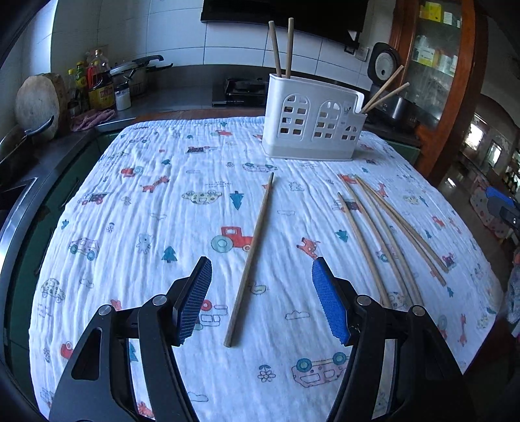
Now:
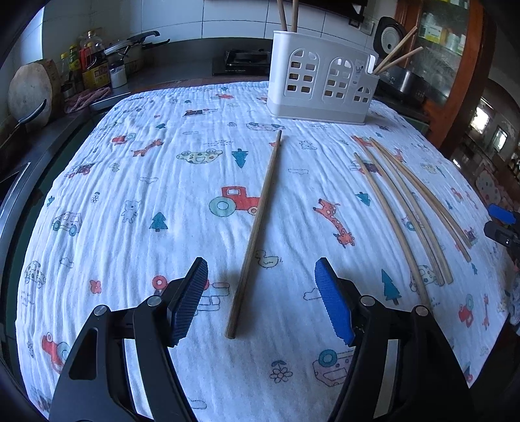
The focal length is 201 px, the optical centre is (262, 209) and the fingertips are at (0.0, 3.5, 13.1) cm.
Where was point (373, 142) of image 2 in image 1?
[357, 180]
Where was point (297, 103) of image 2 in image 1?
[289, 144]
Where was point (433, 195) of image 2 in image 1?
[411, 227]
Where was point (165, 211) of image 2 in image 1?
[175, 245]
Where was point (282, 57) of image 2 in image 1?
[276, 102]
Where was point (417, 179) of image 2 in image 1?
[397, 212]
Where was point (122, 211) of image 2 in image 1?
[136, 243]
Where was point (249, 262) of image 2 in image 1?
[243, 289]
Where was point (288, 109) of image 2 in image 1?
[281, 149]
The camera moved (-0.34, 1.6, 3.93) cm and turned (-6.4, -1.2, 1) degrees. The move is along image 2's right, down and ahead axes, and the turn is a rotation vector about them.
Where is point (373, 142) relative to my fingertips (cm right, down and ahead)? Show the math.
In image 1: (357, 180)
Lens distortion: too large to triangulate
Depth: about 26.9 cm
Right of the camera: about 17.5 cm
Down from the camera: about -10.5 cm
From the fingertips = (right, down, depth) - fingertips = (17.5, -10.5, 26.9) - (0.0, 3.5, 13.1) = (17.5, -14.0, 13.8) cm
If I closed now, would that point be between the fingertips? no
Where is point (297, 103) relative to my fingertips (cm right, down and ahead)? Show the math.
In image 1: (289, 144)
Lens distortion: too large to triangulate
Depth: about 27.9 cm
Right of the camera: about 5.5 cm
Down from the camera: about -16.6 cm
From the fingertips = (right, down, depth) - fingertips = (5.5, -16.6, 27.9) - (0.0, 3.5, 13.1) = (5.5, -20.1, 14.8) cm
If I closed now, would that point be between the fingertips? no
